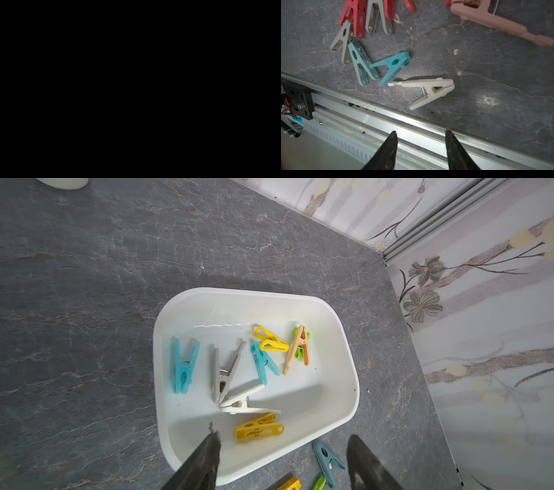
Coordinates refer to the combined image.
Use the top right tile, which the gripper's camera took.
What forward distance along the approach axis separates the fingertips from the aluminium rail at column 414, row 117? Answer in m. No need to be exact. 0.04m
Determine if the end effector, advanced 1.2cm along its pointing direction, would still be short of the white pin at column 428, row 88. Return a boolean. true
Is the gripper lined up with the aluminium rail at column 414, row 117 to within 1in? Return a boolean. true
